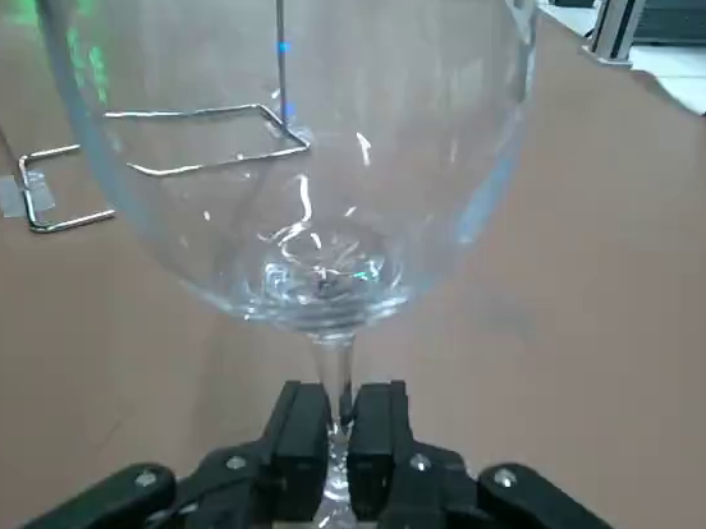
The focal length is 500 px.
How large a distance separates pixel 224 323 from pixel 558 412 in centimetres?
17.0

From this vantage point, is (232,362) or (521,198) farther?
(521,198)

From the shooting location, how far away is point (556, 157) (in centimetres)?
42.8

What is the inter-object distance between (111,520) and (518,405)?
0.593 ft

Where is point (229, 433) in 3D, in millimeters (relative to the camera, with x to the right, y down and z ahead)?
(-52, 72, 212)

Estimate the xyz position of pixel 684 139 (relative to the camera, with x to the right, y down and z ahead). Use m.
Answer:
(0.325, -0.122, 0.464)

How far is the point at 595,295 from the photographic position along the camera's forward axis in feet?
0.934

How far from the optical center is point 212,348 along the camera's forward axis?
0.250 metres

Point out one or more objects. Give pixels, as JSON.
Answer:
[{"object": "goblet", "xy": [322, 239]}]

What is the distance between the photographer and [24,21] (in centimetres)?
73.5

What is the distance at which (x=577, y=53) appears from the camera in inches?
27.21

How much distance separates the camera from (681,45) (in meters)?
0.774

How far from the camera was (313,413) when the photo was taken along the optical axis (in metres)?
0.130

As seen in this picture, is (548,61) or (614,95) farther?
(548,61)

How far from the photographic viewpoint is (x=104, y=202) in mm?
353

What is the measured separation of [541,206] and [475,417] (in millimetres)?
202

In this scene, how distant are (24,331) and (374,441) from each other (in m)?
0.221

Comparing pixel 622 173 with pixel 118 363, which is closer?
pixel 118 363
